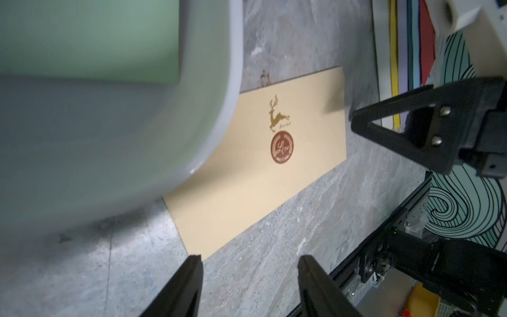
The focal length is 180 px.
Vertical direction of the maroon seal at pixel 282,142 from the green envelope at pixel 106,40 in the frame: down
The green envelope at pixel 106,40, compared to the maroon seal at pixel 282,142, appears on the left side in the image.
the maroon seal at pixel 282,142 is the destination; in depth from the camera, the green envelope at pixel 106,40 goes farther
